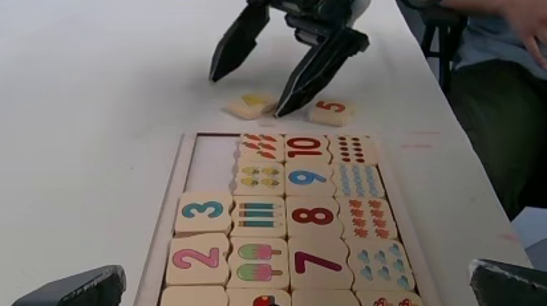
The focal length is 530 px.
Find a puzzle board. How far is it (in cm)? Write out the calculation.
Position in the image: (286, 278)
Endpoints: (149, 255), (425, 262)
Size in pixels = sqrt((425 - 149)^2 + (262 - 255)^2) = 276 px
Actual size ≈ 13.1 cm
Distance from the camera = focal length * actual size / size in pixels = 530 * 13.1 / 276 = 25.2 cm
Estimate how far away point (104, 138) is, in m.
0.342
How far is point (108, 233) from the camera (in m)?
0.262
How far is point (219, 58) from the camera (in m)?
0.410
